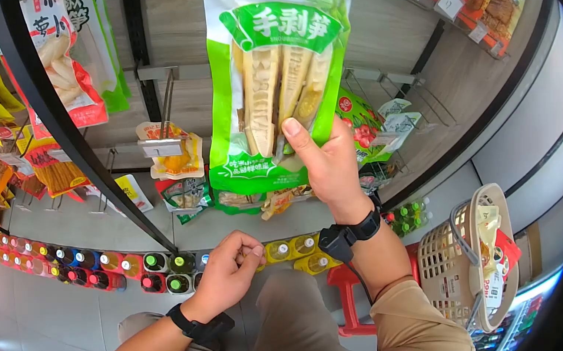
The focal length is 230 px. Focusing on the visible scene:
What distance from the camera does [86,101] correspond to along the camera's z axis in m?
0.205

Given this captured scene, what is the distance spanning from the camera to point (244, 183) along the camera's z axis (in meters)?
0.290

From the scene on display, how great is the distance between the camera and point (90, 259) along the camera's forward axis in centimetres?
54.4

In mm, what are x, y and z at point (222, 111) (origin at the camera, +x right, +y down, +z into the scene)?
(-63, -68, 229)

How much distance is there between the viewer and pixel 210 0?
0.441 feet

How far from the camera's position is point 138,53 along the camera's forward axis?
1.220ft

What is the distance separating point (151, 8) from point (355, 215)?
20.49 inches

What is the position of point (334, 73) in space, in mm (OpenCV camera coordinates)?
(59, -103, 218)

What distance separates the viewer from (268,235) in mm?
879

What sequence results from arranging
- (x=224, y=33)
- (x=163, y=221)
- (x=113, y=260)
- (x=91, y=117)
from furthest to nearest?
(x=163, y=221) → (x=113, y=260) → (x=91, y=117) → (x=224, y=33)

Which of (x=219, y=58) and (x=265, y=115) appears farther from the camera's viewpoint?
(x=265, y=115)

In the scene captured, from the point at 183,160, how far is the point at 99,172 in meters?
0.233

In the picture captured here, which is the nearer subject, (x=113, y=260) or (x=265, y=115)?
(x=265, y=115)

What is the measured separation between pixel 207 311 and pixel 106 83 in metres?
0.362

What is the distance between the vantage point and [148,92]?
0.480 meters

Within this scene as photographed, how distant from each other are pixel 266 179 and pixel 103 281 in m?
0.696

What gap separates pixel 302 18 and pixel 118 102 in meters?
0.279

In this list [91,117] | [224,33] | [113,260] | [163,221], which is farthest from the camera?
[163,221]

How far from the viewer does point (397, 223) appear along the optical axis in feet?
3.420

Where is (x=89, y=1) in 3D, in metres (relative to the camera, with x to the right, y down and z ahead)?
(-0.194, -0.176, 0.116)

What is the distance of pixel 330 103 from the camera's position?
0.783ft

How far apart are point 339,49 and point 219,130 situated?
159 millimetres
